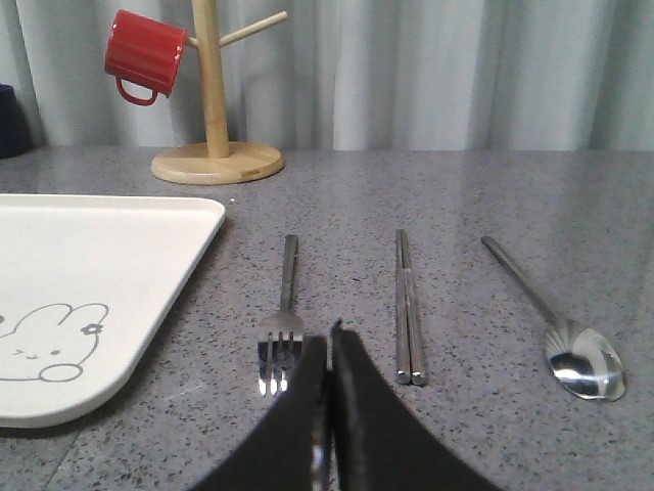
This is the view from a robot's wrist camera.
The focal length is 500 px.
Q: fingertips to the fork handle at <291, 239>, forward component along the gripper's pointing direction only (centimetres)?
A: approx. 27.2cm
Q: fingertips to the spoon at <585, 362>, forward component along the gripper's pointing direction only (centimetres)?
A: approx. 11.6cm
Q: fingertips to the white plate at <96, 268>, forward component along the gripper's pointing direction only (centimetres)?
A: approx. 22.4cm
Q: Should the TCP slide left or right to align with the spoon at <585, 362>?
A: right
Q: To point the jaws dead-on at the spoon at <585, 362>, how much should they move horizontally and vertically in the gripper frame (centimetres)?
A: right by 12.5cm; down by 7.7cm
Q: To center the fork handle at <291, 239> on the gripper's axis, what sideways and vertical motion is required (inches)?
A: left by 1.2in; down by 2.9in
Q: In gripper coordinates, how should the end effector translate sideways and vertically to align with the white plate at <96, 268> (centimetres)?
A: left by 16.4cm; down by 7.6cm
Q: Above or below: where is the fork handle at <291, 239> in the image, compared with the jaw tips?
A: above
